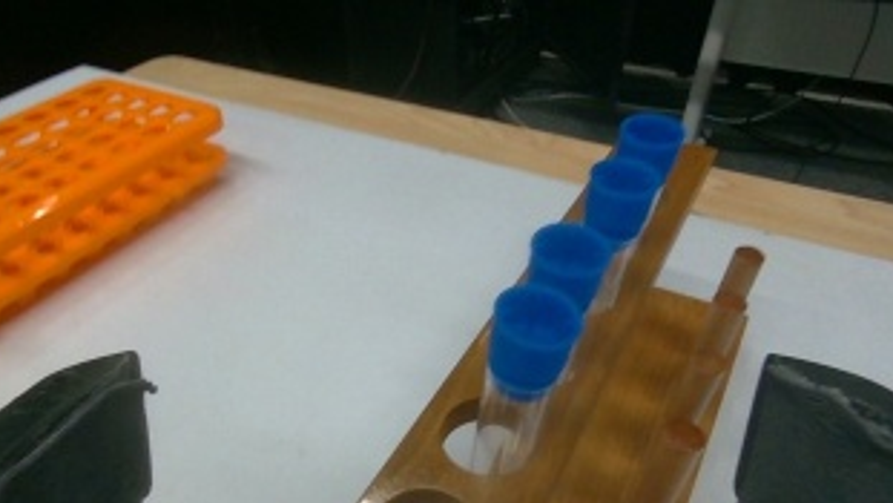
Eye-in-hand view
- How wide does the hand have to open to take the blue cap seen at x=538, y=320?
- 14 mm
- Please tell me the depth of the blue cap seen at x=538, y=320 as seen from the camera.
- 119 mm
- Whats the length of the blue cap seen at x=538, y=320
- 22 mm
